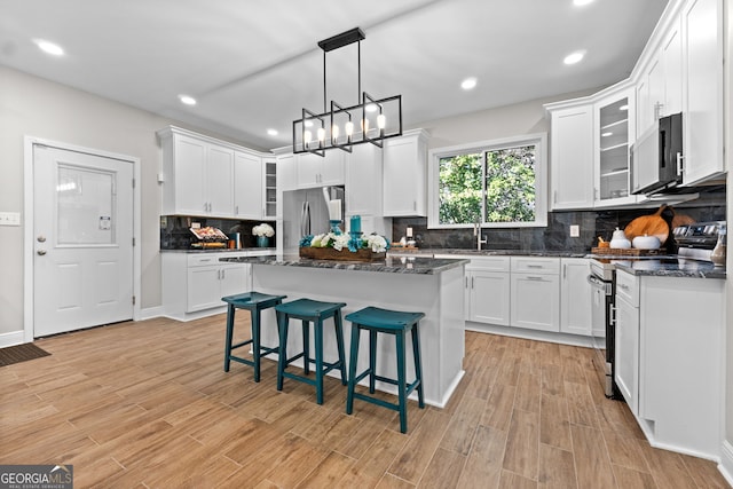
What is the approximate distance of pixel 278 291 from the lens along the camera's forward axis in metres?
2.78

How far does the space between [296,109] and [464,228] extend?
2751 mm

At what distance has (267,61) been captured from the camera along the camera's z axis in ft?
10.3

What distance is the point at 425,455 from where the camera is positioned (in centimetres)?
161

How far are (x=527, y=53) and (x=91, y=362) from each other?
4.73 meters

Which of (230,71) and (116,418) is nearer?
(116,418)

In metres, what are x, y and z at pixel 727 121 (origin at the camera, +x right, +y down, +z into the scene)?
(1.66, -0.56, 1.49)

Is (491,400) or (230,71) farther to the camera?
(230,71)

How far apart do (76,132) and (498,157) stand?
5.03 meters

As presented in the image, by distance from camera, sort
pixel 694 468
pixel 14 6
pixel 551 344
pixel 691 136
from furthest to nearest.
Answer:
1. pixel 551 344
2. pixel 14 6
3. pixel 691 136
4. pixel 694 468

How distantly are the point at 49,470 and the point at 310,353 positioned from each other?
1529 millimetres

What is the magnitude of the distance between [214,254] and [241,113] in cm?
197

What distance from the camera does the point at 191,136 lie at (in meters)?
4.44

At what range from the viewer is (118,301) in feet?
13.3

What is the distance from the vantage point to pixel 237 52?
2.99m

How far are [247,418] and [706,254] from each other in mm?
3135

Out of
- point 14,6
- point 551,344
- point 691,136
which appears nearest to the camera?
point 691,136

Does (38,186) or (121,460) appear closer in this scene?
(121,460)

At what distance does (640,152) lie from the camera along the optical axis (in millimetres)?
2422

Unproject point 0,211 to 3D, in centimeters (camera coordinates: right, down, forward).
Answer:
(-356, -32, 317)

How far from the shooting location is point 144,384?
7.82 ft

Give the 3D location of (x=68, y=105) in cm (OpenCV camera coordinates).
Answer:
(-331, -154, 362)

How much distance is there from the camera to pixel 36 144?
3.40 m
